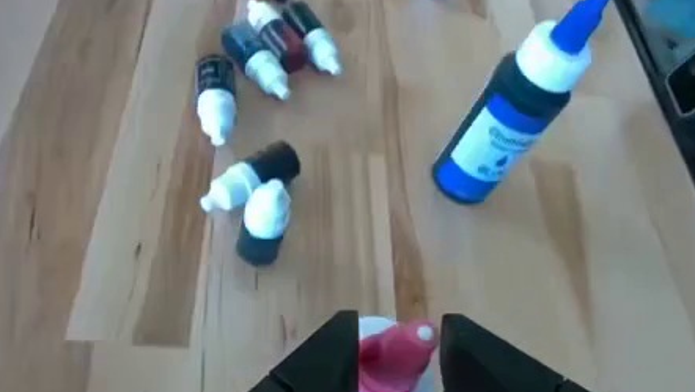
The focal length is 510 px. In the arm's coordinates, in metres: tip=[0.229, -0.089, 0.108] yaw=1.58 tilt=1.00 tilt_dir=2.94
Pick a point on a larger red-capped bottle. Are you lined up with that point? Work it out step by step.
Larger red-capped bottle: at (390, 375)
Spot straight below the gripper: (409, 338)
Offset right in the picture ≈ -0.002 m
Offset up in the picture ≈ -0.006 m
Picture right, in the arm's axes = (cos(yaw), sin(yaw)) = (cos(1.58), sin(1.58)) = (-0.009, 1.000)
Picture up, in the arm's axes = (-sin(yaw), cos(yaw)) = (-1.000, -0.009)
Move = offset right × picture right + offset up × picture up = -0.002 × (-0.009, 1.000) + (-0.006) × (-1.000, -0.009) = (0.006, -0.002) m
Target = tip + move = (0.229, -0.089) + (0.006, -0.002) = (0.235, -0.091) m
Length of the move = √(0.006² + (-0.002)²) = 0.006 m
Lined up (within 0.02 m)? 0.006 < 0.02, so yes
